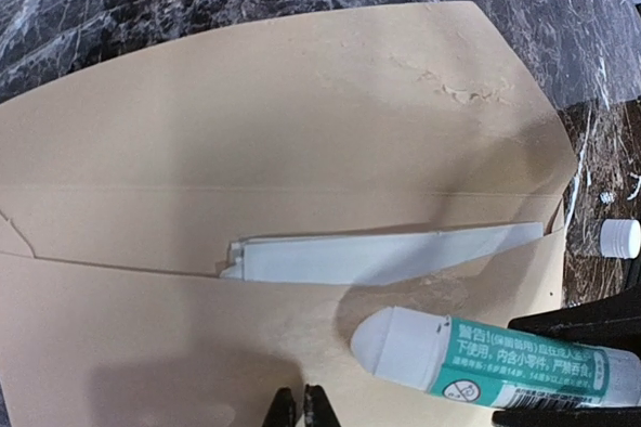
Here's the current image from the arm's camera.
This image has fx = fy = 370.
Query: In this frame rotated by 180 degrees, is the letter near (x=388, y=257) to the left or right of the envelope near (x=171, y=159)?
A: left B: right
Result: A
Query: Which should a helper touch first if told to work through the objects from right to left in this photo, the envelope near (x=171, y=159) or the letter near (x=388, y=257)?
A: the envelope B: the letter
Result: B
